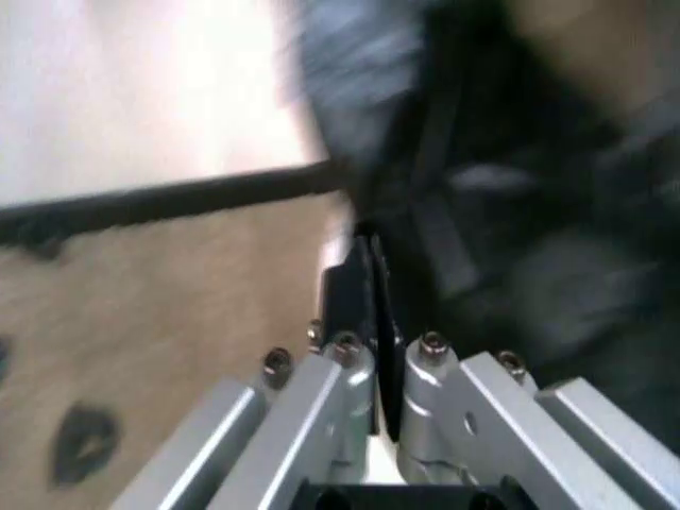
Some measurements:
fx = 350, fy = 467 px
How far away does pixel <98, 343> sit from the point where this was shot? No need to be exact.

40 cm

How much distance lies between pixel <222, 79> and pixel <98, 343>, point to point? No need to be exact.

27 cm

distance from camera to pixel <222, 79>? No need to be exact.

41 cm

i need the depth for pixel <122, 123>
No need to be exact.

39 cm

